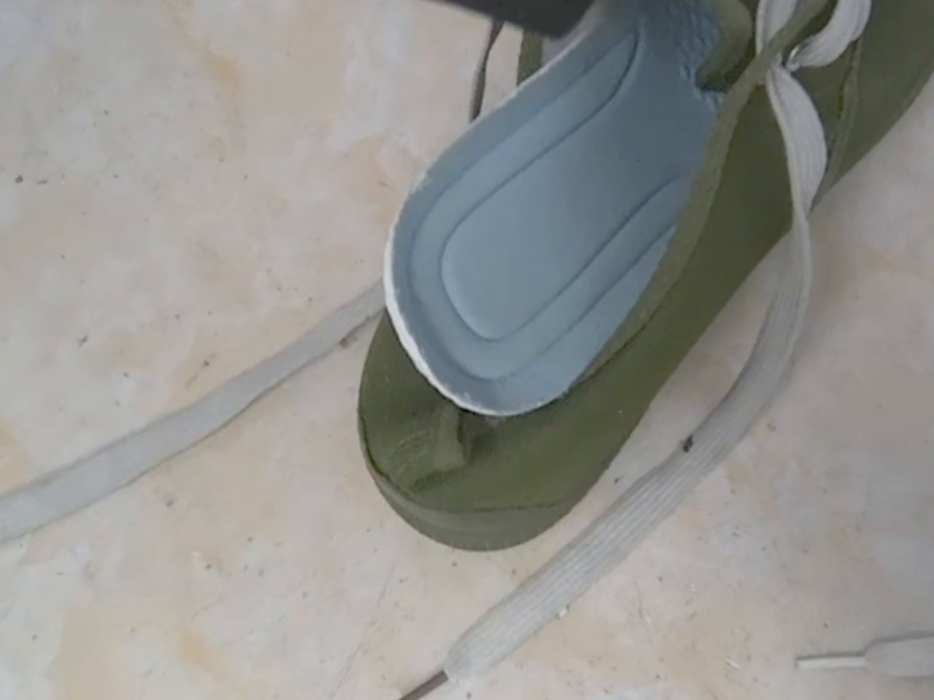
3 cm of clearance, enough for the insole located at (542, 216)? (Y/N)
=> N
What's the camera's distance to the insole located at (542, 216)? Use a full sentence.
=> From the lens, the insole located at (542, 216) is about 22.5 cm away.
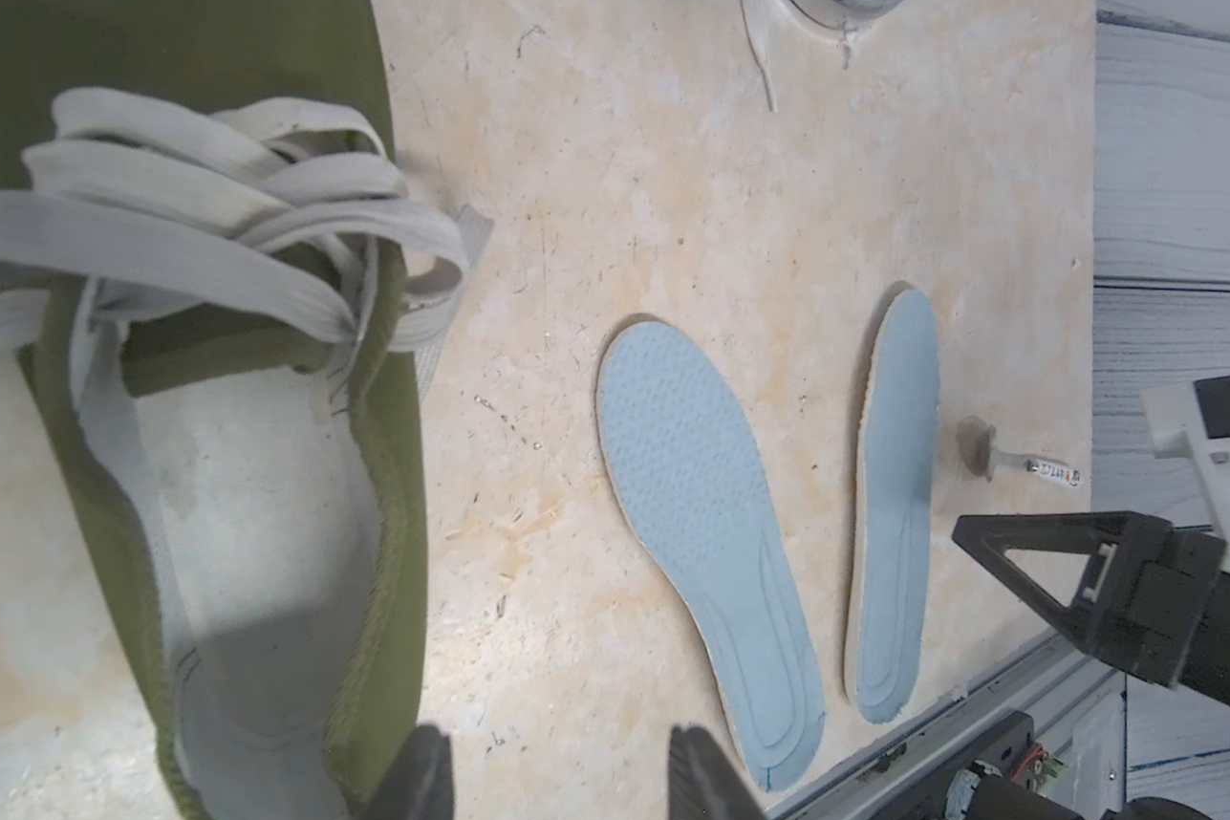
What's the camera's distance to the fitted insole located at (682, 460)? Use a full sentence.
=> From the lens, the fitted insole located at (682, 460) is about 29.7 cm away.
